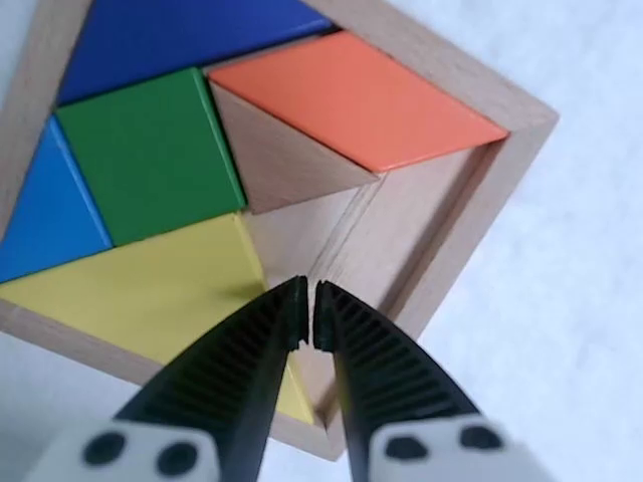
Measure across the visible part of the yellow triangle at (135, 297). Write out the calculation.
Physical span ≈ 3.5 cm
Edges: (119, 247), (155, 360)
Span in pixels = √((155 - 119)² + (360 - 247)²) = 119 px
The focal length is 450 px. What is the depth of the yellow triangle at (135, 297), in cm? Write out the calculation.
Distance from the camera = focal length × physical span / span in pixels = 450 × 3.5 / 119 = 13.2 cm
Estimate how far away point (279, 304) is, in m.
0.118
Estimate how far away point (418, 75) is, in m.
0.113
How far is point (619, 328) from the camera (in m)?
0.147
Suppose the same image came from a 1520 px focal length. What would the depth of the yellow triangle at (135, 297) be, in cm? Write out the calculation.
Distance from the camera = focal length × physical span / span in pixels = 1520 × 3.5 / 119 = 44.7 cm
